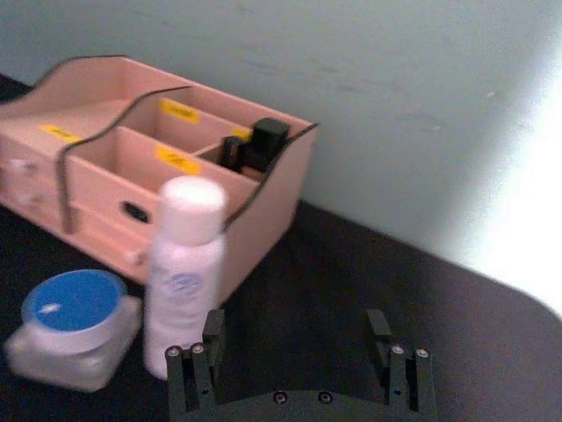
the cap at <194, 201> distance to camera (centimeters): 18.1
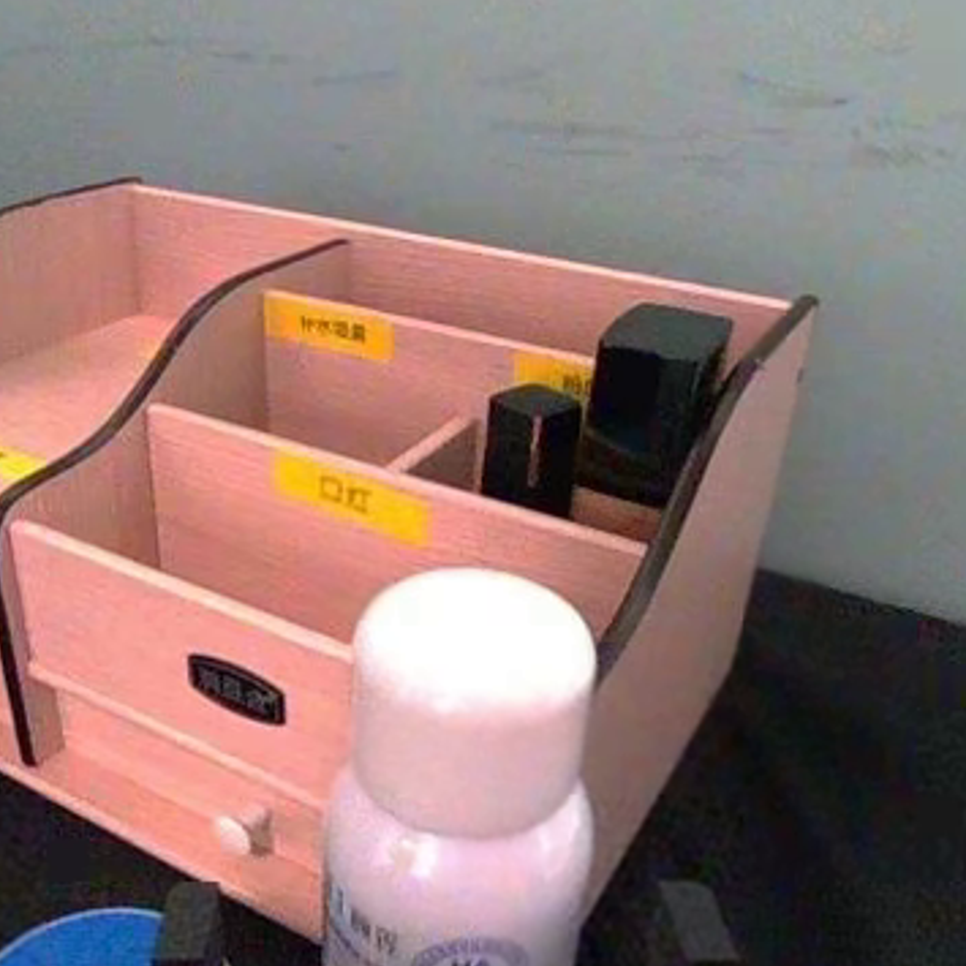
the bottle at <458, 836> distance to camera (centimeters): 15.4
